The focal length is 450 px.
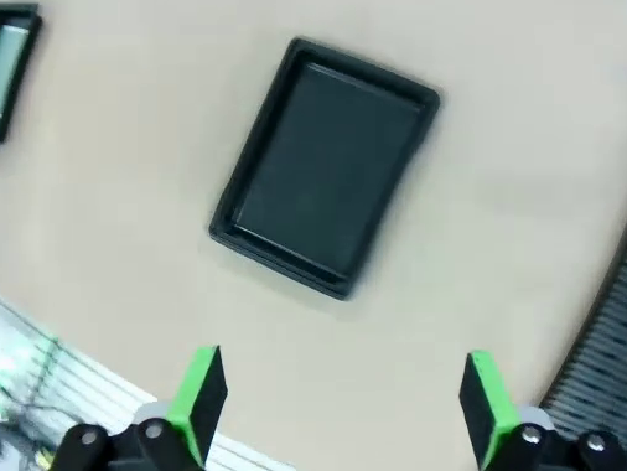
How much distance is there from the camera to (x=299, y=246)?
395 millimetres

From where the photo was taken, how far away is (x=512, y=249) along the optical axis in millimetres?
361

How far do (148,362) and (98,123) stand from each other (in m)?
0.26

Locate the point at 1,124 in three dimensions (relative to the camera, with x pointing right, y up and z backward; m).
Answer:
(-0.380, 0.133, -0.433)

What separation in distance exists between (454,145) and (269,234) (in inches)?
7.15

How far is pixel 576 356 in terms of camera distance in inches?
13.25

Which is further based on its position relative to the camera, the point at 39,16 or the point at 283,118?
the point at 39,16

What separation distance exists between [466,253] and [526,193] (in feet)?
0.25

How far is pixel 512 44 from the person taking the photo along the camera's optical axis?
1.131ft

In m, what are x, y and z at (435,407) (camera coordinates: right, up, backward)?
(0.113, -0.161, -0.383)

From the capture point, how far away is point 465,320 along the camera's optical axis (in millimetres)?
373

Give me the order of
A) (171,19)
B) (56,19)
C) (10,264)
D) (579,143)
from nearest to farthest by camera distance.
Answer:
(579,143)
(171,19)
(56,19)
(10,264)

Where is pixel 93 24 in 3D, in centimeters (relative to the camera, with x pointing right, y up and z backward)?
(-25.4, 24.0, -42.5)

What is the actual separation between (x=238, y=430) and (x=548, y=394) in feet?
1.01

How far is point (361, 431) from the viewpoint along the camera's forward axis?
39.8 centimetres

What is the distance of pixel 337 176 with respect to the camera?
0.38m

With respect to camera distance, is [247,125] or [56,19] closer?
[247,125]

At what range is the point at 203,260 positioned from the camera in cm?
41.6

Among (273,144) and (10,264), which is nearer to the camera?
(273,144)

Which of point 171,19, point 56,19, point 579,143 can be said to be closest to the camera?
point 579,143

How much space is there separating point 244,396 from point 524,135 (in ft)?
1.18

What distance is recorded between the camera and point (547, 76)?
1.119 feet

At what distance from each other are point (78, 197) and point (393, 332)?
35.8 centimetres
